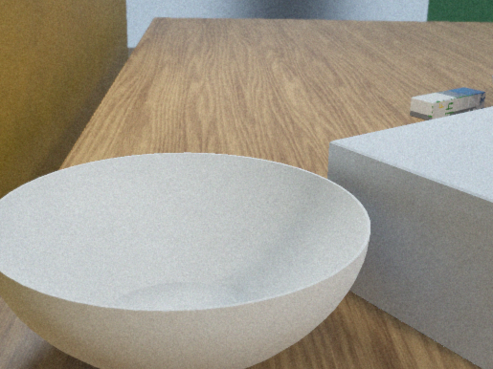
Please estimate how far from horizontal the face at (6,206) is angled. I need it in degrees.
84 degrees.
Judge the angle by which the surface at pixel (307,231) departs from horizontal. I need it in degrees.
55 degrees.
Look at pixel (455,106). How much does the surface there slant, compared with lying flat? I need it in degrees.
90 degrees.
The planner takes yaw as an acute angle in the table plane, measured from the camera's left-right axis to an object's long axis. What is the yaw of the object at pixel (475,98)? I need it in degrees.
38 degrees.
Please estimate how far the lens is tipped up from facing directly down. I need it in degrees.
69 degrees.
